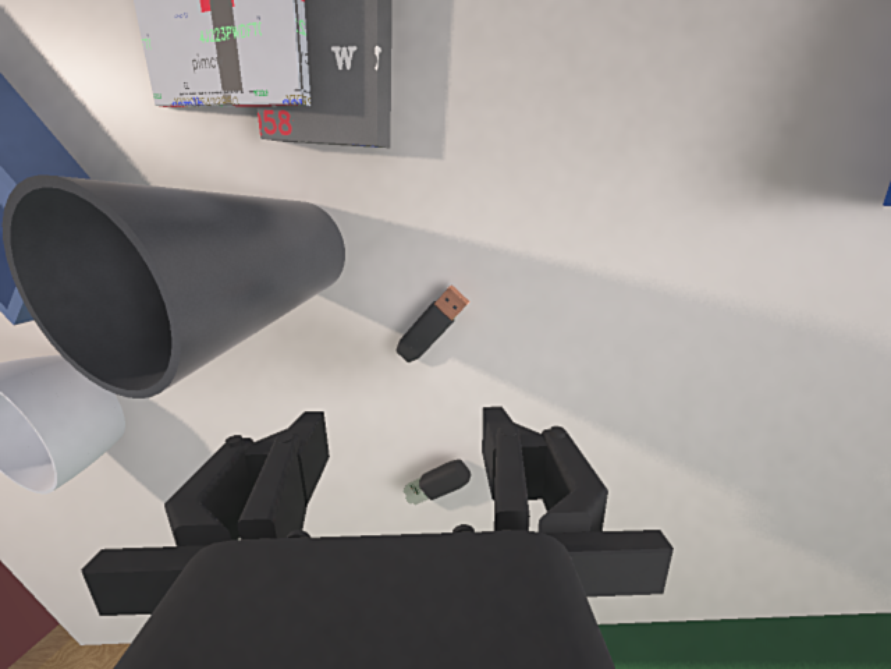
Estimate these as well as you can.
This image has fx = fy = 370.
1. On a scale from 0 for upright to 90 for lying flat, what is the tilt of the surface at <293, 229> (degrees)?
6
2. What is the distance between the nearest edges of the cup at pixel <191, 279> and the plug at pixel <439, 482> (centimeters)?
11.8
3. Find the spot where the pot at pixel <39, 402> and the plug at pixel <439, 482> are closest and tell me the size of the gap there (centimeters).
24.8
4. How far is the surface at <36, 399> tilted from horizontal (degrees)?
85
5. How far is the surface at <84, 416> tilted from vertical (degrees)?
11
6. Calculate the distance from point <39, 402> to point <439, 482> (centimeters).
28.3
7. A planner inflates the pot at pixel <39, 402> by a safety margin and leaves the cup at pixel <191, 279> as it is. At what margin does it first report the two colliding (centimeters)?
20.0
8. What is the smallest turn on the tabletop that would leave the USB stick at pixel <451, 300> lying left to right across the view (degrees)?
50
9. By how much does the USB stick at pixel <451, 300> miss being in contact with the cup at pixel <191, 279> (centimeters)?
4.5
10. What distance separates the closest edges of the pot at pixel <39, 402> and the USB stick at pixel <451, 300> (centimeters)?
25.9
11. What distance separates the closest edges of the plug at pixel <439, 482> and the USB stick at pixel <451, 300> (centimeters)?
6.4
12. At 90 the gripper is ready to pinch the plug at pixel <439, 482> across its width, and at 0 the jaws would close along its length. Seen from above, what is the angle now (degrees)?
39
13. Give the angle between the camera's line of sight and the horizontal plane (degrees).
62
